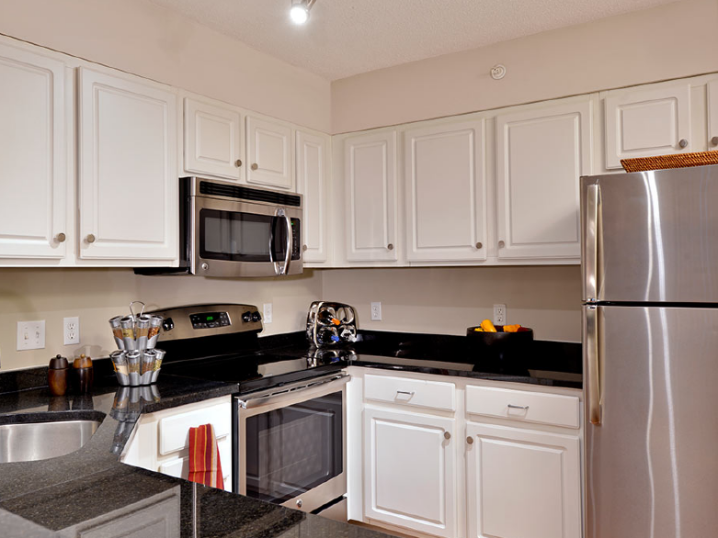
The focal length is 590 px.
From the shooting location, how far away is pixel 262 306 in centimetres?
322

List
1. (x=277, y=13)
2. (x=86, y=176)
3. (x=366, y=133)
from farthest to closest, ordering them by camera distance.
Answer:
(x=366, y=133), (x=277, y=13), (x=86, y=176)

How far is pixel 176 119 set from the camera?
240cm

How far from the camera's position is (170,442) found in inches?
76.0

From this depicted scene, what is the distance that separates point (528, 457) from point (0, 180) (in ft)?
7.13

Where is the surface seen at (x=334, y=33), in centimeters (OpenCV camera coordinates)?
(-12, -109, 271)

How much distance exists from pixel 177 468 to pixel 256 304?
1297mm

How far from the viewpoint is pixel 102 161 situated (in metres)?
2.10

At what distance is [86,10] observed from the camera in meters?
2.09

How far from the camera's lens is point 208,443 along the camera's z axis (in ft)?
6.52

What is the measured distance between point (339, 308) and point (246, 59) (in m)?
1.46

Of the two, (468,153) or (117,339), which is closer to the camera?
(117,339)

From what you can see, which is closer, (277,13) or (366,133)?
(277,13)

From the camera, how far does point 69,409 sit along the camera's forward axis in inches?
71.9

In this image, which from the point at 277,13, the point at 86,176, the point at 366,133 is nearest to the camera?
the point at 86,176

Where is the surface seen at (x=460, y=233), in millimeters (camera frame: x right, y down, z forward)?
(493, -174, 2909)

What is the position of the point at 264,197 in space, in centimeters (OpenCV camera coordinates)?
(-46, -34, 281)

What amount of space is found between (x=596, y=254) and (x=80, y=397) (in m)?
1.86

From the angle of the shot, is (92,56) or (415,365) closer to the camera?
(92,56)

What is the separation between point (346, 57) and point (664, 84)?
4.80 ft

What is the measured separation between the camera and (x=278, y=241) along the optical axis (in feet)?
9.41

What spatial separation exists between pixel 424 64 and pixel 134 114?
1538 mm

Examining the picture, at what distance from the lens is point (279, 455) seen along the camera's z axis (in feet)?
7.83
